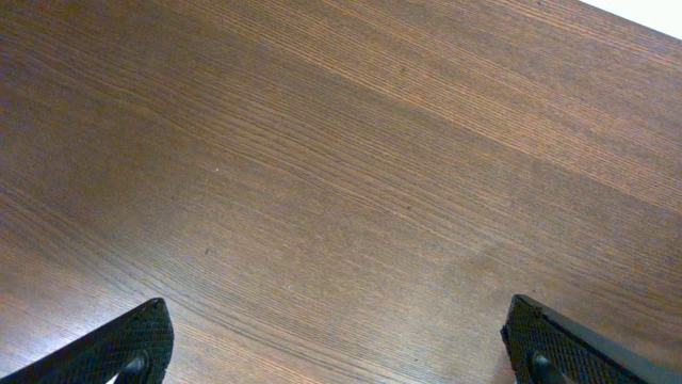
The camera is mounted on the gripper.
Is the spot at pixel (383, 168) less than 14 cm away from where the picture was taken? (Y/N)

N

